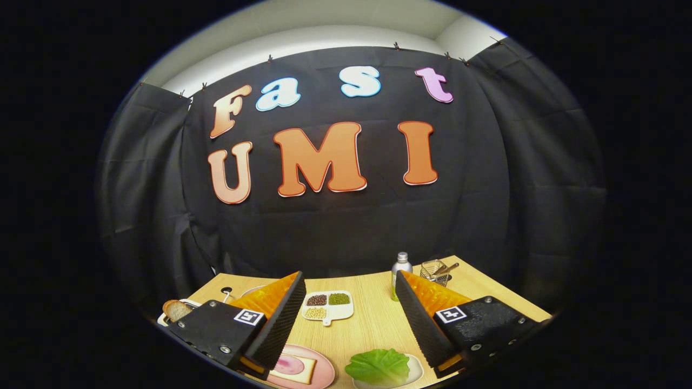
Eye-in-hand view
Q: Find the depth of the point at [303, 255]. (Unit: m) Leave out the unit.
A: 0.733
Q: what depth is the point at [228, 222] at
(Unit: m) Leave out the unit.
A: 0.737
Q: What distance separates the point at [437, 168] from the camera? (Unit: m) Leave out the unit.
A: 0.657
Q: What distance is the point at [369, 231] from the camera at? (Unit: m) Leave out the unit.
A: 0.707
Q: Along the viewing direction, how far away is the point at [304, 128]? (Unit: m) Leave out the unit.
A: 0.639
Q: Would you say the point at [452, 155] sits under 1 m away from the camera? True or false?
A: true
